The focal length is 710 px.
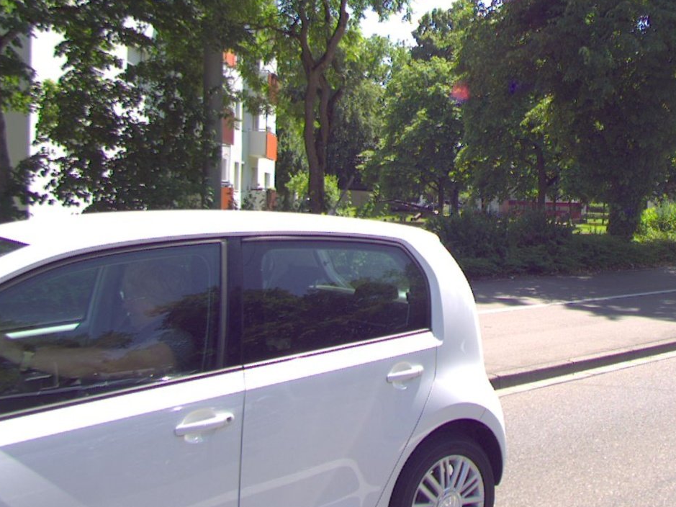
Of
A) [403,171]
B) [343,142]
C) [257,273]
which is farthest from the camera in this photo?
[343,142]

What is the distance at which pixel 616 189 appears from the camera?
16.5 m

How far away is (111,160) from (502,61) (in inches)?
313

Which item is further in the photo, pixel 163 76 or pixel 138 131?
pixel 163 76

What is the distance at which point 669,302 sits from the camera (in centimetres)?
1028

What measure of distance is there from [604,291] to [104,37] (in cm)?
845

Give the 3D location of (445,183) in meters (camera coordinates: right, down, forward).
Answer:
(7.83, -4.88, 51.05)

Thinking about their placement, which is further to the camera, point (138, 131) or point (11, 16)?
point (138, 131)

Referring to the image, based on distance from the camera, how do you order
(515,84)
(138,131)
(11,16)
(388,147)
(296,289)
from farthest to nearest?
(388,147), (515,84), (138,131), (11,16), (296,289)

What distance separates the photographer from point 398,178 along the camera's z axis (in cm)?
4985

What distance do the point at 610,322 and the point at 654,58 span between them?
316 inches

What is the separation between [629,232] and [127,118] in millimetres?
11509

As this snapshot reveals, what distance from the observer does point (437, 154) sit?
50.4m

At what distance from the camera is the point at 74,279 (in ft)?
7.45

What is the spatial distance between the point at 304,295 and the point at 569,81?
47.2ft

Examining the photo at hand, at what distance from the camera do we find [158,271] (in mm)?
2318

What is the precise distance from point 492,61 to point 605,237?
452 cm

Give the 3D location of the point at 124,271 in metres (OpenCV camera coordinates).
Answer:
(-0.65, 0.05, 2.32)

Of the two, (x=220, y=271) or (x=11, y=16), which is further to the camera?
(x=11, y=16)

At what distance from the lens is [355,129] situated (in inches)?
2687

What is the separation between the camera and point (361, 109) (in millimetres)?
66883

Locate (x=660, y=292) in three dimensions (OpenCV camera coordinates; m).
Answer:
(5.30, 0.62, 11.27)

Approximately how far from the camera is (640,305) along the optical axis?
9913 millimetres
